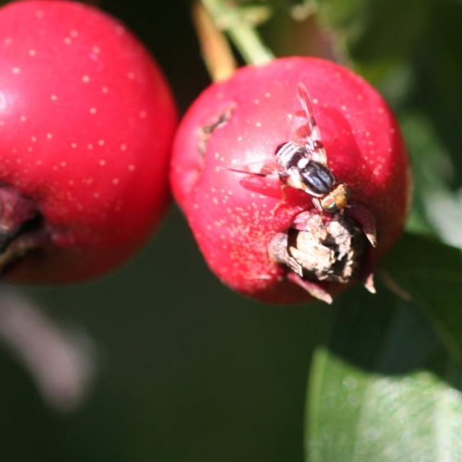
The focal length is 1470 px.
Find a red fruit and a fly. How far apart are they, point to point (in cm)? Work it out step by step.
Red fruit: pixel (42, 142), depth ≈ 7.8 cm
Fly: pixel (313, 170), depth ≈ 7.2 cm
Gap across the image ≈ 1.4 cm
Depth gap = 7.8 - 7.2 = 0.6 cm
Total distance = √(gap across the image² + depth gap²) = √(1.4² + 0.6²) = 1.5 cm
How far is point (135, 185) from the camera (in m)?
0.080
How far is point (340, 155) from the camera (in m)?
0.075
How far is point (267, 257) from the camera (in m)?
0.076
